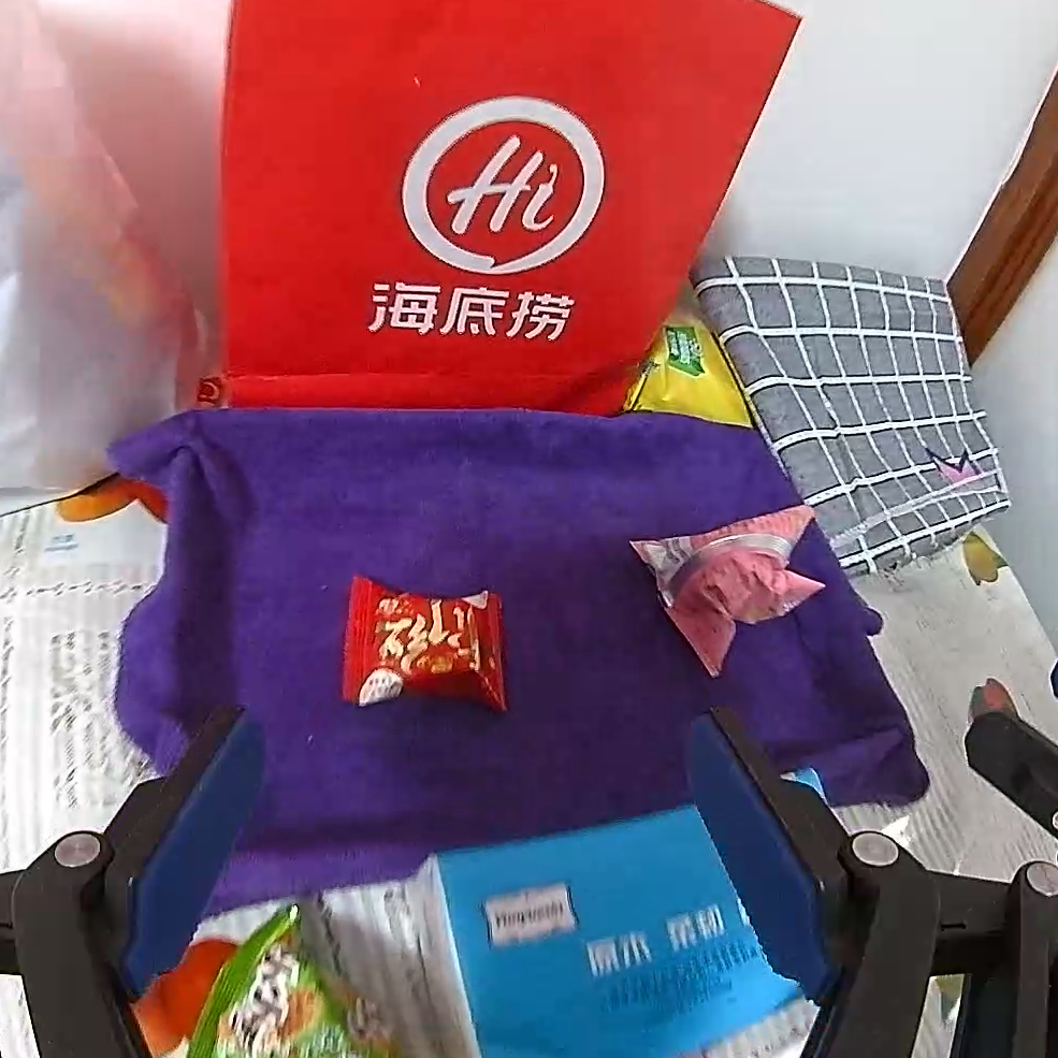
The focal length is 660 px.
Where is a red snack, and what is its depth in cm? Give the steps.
Location: (423, 645)
Endpoints: (343, 640), (503, 645)
Apparent span = sqrt((503 - 343)**2 + (645 - 640)**2) = 160 px
Actual span ~ 6.8 cm
Distance = focal length * actual span / apparent span = 660 * 6.8 / 160 = 28.1 cm
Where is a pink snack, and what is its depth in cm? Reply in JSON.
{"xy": [724, 575], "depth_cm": 28.5}
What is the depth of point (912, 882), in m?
0.061
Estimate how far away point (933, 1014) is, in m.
0.210
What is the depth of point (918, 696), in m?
0.334
